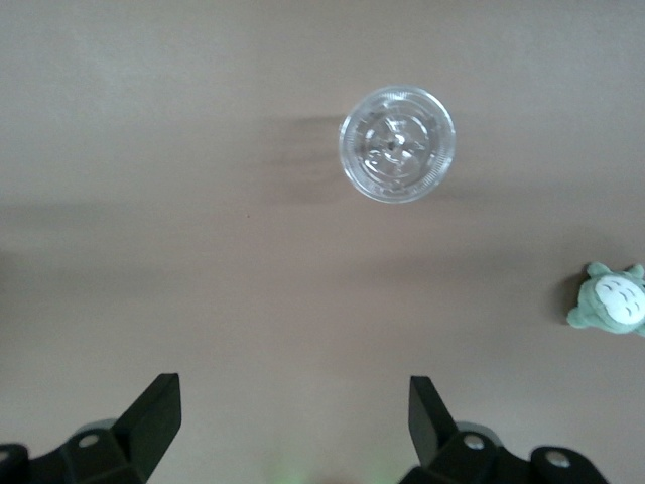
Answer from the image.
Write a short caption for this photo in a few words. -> Clear container and plush beneath gripper
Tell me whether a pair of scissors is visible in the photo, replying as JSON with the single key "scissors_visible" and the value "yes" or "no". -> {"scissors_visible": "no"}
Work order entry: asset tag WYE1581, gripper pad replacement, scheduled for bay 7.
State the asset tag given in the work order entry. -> WYE1581
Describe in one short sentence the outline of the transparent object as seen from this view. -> The transparent object has a round outline.
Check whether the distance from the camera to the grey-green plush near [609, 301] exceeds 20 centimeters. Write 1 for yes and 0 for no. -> 1
